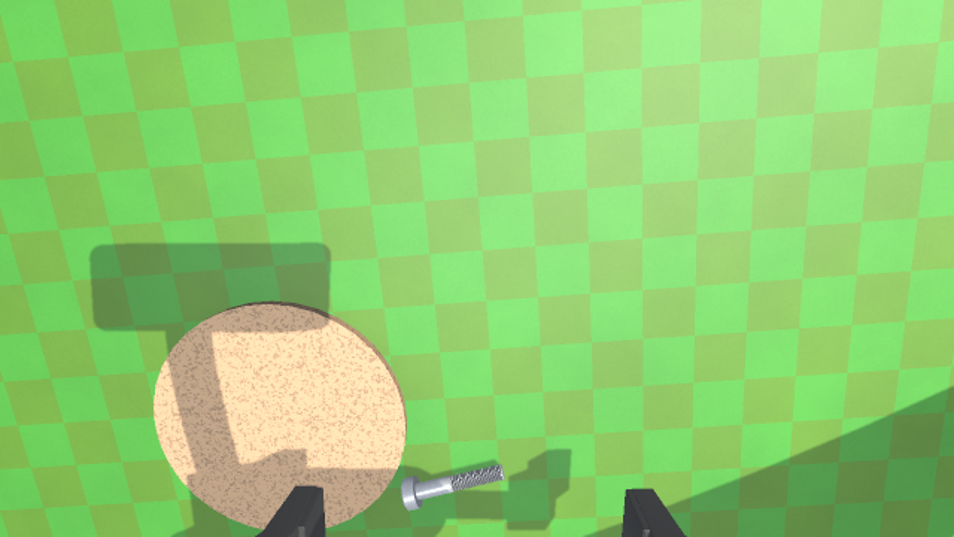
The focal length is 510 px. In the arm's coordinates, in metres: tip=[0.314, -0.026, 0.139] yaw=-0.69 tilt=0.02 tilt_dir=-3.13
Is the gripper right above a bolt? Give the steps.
Bolt: at (446, 484)
Where the gripper would land: (476, 439)
Gap right in the picture: about -0.011 m
Gap up in the picture: about -0.014 m
Picture right, in the arm's axes = (cos(yaw), sin(yaw)) = (cos(-0.69), sin(-0.69)) = (0.771, -0.637)
Picture up, in the arm's axes = (-sin(yaw), cos(yaw)) = (0.637, 0.771)
Move = gap right * picture right + gap up * picture up = -0.011 * (0.771, -0.637) + (-0.014) * (0.637, 0.771) = (-0.017, -0.004) m
New position = tip + move = (0.314, -0.026) + (-0.017, -0.004) = (0.297, -0.030) m
Length of the move = sqrt((-0.017)^2 + (-0.004)^2) = 0.017 m
Lined up (within 0.02 m)? 0.017 < 0.02, so yes
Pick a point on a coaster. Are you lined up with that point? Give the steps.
Coaster: at (279, 412)
Where the gripper would land: (476, 439)
Gap right in the picture: about -0.072 m
Gap up in the picture: about 0.012 m
Picture right, in the arm's axes = (cos(yaw), sin(yaw)) = (cos(-0.69), sin(-0.69)) = (0.771, -0.637)
Picture up, in the arm's axes = (-sin(yaw), cos(yaw)) = (0.637, 0.771)
Move = gap right * picture right + gap up * picture up = -0.072 * (0.771, -0.637) + 0.012 * (0.637, 0.771) = (-0.048, 0.055) m
New position = tip + move = (0.314, -0.026) + (-0.048, 0.055) = (0.266, 0.029) m
Length of the move = sqrt((-0.048)^2 + 0.055^2) = 0.073 m
Lined up (within 0.02 m)? 0.073 >= 0.02, so no
